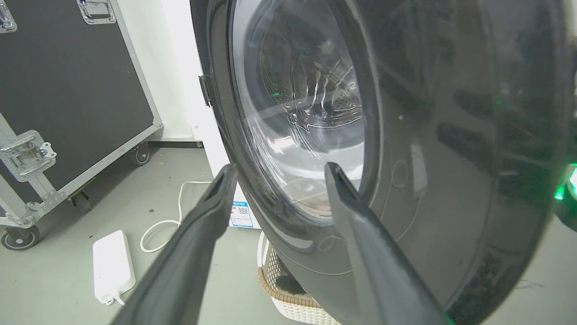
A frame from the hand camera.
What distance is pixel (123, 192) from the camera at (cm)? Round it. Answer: 100
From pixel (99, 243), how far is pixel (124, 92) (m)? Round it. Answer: 0.67
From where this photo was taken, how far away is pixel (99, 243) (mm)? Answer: 713
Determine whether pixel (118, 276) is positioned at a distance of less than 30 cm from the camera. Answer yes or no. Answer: no
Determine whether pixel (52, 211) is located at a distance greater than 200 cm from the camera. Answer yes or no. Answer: no
